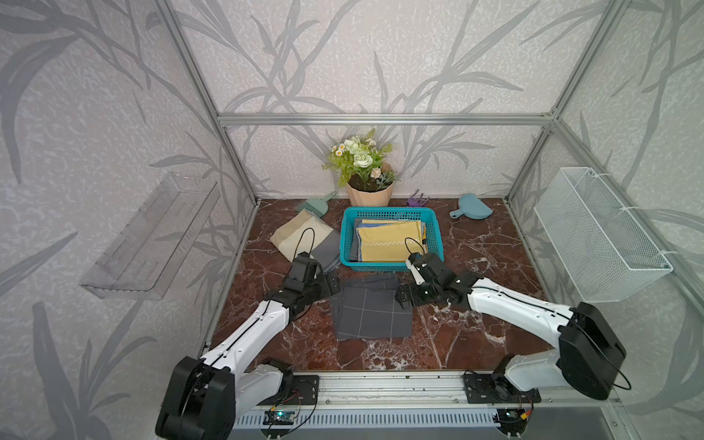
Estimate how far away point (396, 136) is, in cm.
104.8
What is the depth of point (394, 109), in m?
0.963
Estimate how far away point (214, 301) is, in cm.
97.6
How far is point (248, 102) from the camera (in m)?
0.935
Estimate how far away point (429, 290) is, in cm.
71.1
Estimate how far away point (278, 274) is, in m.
0.990
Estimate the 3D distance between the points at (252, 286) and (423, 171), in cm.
81.9
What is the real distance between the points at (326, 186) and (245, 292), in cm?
54.9
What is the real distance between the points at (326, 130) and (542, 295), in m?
0.977
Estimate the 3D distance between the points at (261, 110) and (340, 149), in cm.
33.6
